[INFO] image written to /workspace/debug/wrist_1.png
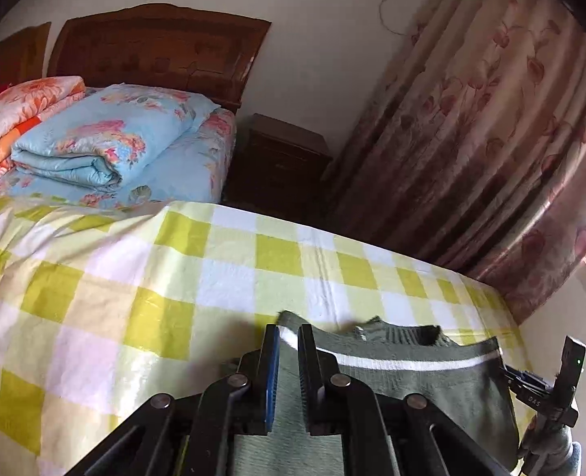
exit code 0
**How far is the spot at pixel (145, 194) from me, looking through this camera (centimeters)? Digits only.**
55

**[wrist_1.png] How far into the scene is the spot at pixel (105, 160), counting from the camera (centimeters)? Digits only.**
44

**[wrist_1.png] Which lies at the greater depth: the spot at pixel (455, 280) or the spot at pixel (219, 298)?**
spot at pixel (455, 280)

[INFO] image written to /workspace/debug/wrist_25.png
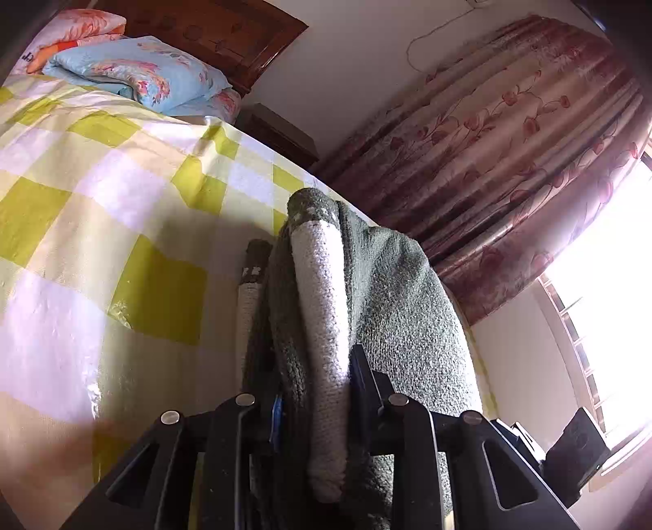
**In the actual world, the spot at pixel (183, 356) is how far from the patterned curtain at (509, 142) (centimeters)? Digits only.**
108

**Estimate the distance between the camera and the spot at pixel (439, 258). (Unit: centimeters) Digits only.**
73

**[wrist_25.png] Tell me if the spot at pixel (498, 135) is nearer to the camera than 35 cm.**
No

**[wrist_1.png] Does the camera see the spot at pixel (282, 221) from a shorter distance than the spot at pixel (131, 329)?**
No

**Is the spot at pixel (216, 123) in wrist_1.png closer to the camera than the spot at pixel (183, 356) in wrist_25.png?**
No

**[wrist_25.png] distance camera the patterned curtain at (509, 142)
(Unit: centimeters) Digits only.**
62

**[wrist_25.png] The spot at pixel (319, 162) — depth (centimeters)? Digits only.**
160

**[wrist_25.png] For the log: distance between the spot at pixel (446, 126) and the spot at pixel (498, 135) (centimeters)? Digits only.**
29

